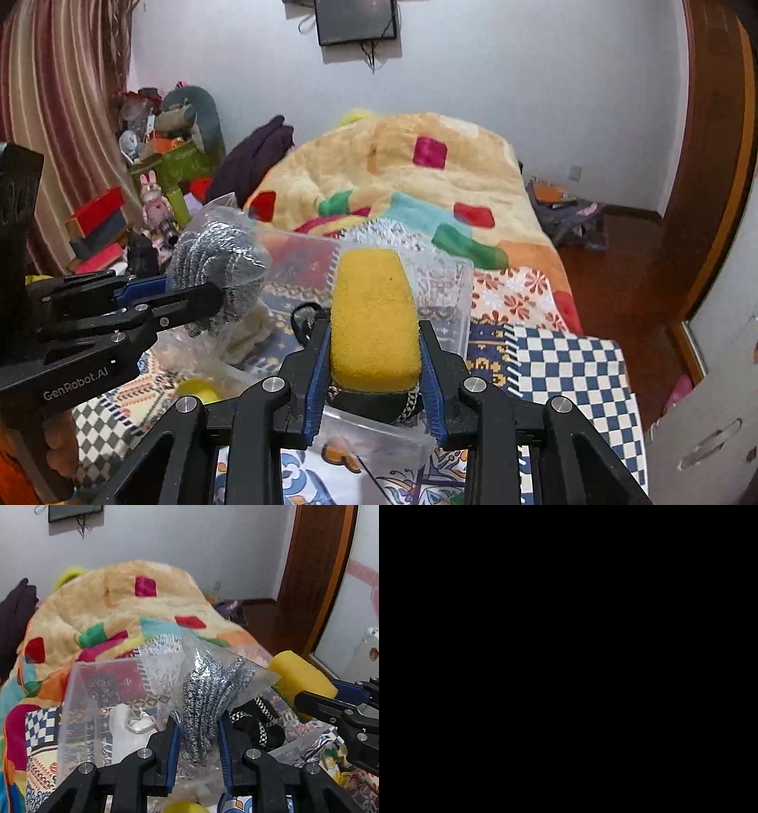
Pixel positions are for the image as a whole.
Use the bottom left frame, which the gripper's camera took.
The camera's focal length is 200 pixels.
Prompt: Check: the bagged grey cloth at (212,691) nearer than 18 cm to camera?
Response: yes

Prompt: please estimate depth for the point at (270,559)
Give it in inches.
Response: 72.6 in

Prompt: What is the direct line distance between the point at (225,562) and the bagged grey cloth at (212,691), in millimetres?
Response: 1851 mm

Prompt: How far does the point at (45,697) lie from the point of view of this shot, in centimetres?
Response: 36.3 cm

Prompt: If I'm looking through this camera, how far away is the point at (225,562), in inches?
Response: 65.9 in

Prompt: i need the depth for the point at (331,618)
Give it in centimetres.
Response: 103.1 cm

